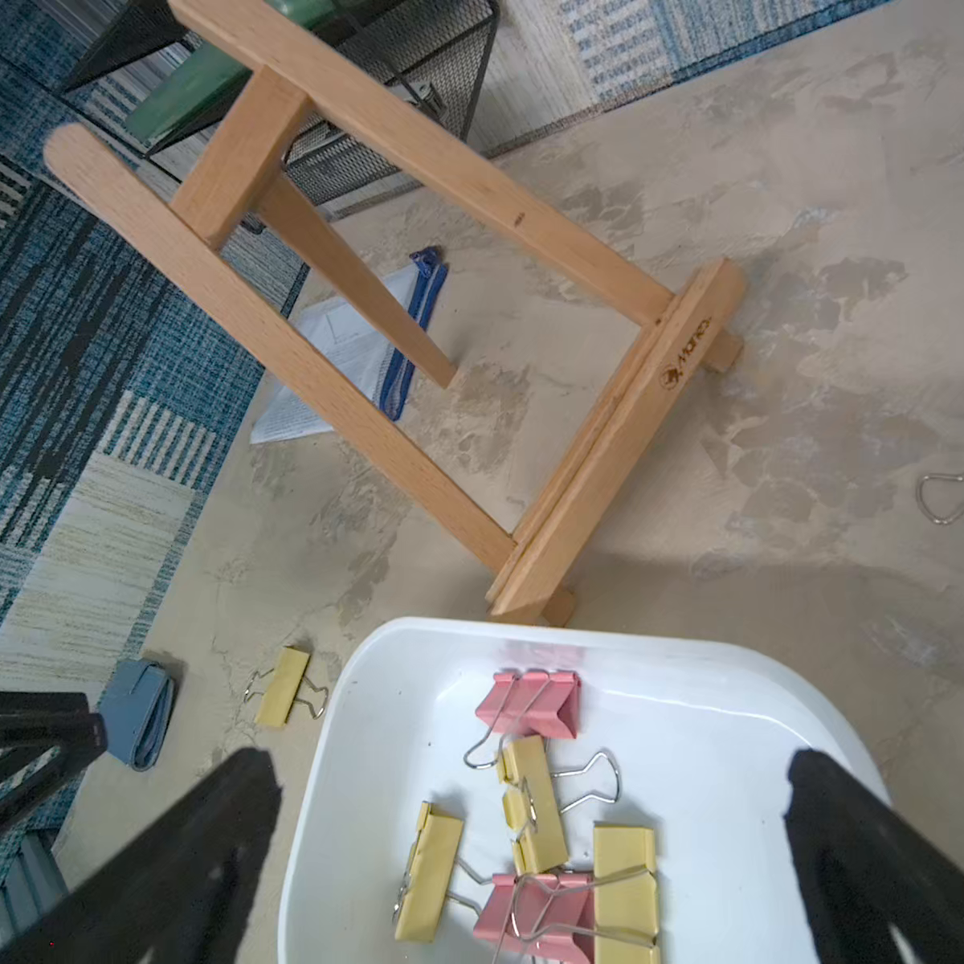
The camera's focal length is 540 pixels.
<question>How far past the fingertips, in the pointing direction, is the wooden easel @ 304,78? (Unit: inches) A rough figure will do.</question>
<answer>Around 7 inches forward.</answer>
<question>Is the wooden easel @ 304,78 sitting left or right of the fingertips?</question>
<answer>Left for the wooden easel @ 304,78.</answer>
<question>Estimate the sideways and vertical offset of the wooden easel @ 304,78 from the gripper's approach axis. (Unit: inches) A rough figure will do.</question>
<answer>The gripper should go 3 inches left and 5 inches up.</answer>
